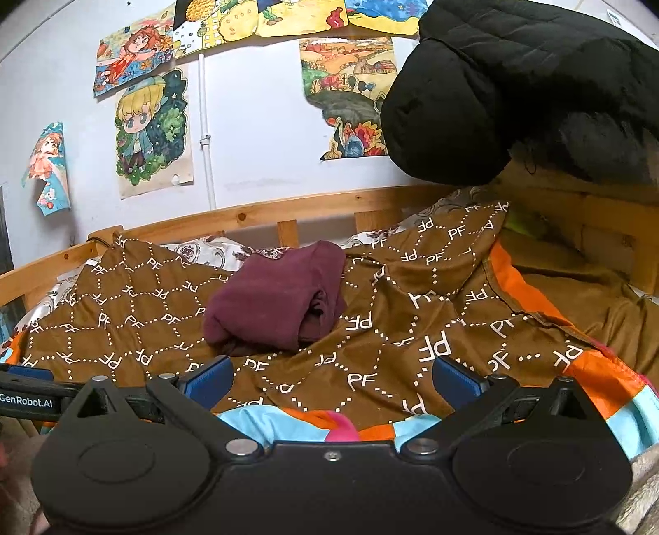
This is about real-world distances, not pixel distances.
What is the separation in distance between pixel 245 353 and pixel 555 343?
0.39m

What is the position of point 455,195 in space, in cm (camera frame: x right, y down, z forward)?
(27.1, -19.7, 62.9)

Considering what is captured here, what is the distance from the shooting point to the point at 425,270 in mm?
374

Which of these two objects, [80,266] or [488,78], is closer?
[488,78]

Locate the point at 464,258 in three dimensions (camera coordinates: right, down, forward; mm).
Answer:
(179, -34, 393)

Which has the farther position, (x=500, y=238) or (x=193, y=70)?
(x=193, y=70)

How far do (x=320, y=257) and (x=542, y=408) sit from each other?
460 mm

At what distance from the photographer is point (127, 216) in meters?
0.75

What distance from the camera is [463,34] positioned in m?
0.39

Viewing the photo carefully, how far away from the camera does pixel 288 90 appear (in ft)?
2.26

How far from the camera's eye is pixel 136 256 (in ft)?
1.78

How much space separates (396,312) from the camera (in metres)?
0.36

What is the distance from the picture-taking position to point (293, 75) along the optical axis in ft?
2.22

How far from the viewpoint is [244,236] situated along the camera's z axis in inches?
29.17

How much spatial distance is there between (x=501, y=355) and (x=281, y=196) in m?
0.66

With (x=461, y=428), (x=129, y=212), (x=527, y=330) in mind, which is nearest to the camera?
(x=461, y=428)

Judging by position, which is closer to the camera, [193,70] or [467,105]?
[467,105]

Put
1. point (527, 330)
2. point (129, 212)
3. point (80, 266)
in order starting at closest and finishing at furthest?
point (527, 330) < point (80, 266) < point (129, 212)

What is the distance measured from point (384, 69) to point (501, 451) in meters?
0.89

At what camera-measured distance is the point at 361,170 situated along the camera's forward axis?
0.77m

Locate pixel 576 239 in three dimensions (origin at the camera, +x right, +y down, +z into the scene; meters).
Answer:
(0.451, -0.083, 0.436)

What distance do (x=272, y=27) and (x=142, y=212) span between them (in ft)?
2.12

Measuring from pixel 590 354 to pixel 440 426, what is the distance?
245 millimetres
